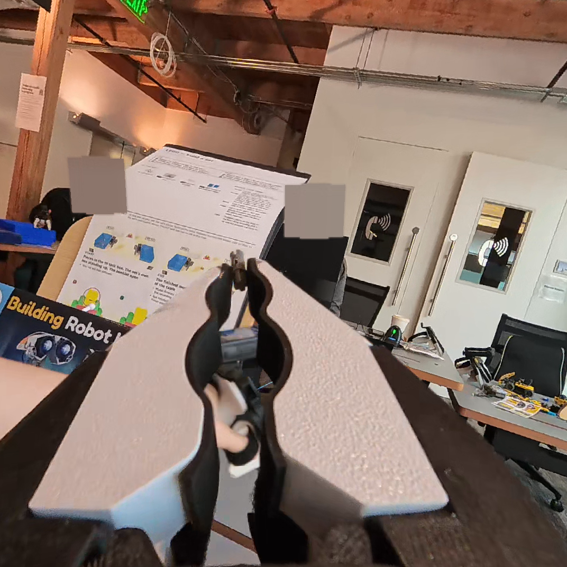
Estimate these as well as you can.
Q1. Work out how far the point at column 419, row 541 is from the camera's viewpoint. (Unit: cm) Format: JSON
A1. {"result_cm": 6.0}

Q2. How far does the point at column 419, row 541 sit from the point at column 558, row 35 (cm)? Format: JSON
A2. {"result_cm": 461.8}

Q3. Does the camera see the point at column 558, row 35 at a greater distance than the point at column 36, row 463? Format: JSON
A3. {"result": true}

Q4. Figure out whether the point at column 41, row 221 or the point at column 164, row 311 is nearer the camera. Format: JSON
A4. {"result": "point at column 164, row 311"}

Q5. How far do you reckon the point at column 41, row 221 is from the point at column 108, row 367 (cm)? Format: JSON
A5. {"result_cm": 343.0}

